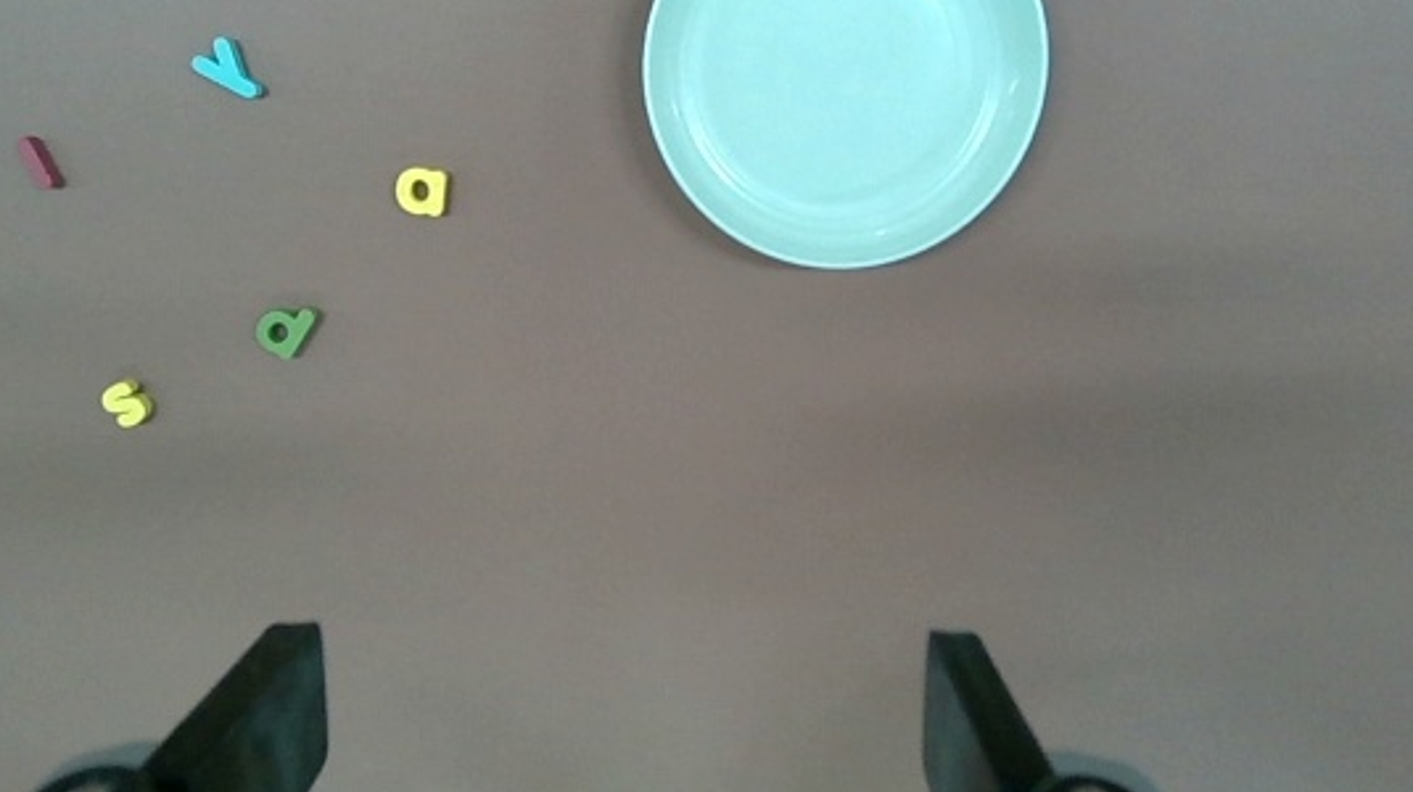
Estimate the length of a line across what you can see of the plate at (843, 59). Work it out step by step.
True size ~ 19.7 cm
Opposite edges: (645, 63), (1047, 63)
Apparent size = 1047 - 645 = 402 px
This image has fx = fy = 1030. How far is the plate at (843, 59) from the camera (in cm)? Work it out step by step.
Distance = focal length * true size / apparent size = 1030 * 19.7 / 402 = 50.5 cm
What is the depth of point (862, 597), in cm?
59.6
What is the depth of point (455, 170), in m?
0.538
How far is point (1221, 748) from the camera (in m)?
0.619
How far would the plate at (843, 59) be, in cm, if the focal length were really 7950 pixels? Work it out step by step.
Distance = focal length * true size / apparent size = 7950 * 19.7 / 402 = 389.6 cm
